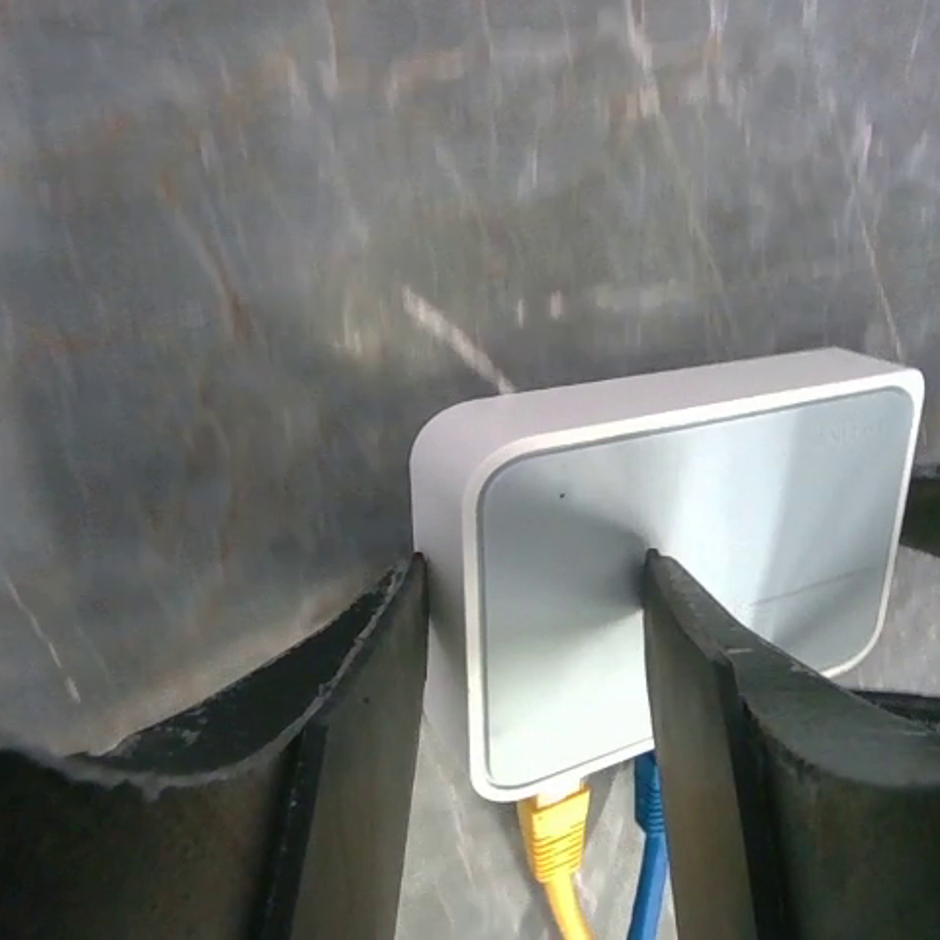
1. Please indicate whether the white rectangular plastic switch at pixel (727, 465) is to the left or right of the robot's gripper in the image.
Right
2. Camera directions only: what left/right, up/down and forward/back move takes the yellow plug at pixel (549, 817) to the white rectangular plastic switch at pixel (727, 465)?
Right by 3.1 centimeters, up by 7.1 centimeters, back by 2.3 centimeters
